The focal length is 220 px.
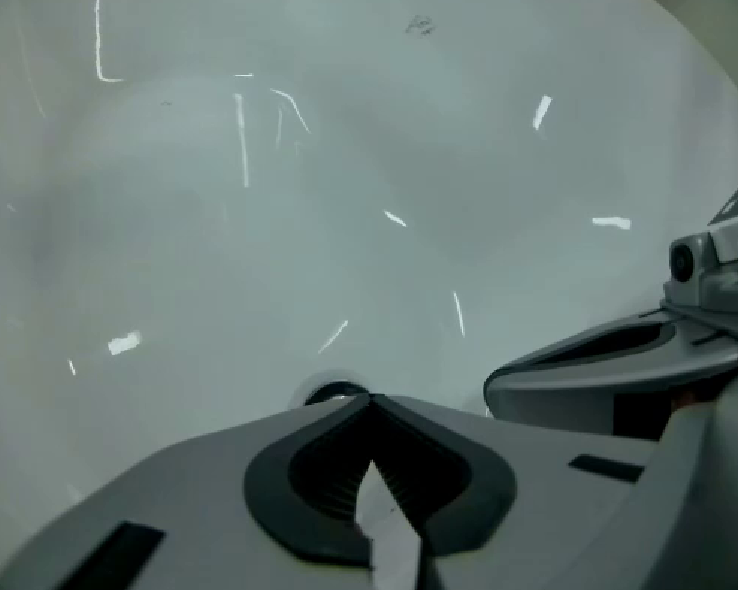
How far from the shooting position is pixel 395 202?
0.871 ft

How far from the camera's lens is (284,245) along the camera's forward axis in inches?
8.13

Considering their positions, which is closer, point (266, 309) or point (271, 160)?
point (266, 309)

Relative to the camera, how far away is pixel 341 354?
18.9 cm

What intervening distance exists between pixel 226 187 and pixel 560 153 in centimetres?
36.9

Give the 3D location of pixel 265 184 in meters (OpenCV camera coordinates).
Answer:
(-0.118, -0.125, 0.225)

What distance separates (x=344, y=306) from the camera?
20.7 centimetres

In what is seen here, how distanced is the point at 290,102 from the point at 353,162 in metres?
0.193

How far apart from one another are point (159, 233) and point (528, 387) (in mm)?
281

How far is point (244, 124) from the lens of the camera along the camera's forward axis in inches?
9.93

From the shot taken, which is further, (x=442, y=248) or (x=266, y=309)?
(x=442, y=248)

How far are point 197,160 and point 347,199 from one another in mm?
188

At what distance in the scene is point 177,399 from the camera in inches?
4.89

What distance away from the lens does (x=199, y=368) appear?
0.456 ft

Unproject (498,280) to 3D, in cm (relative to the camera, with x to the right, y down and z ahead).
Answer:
(14.5, -1.6, 23.2)

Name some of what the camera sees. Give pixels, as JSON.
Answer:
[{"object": "stopper", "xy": [333, 393]}]

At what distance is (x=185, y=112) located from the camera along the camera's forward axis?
0.220 m
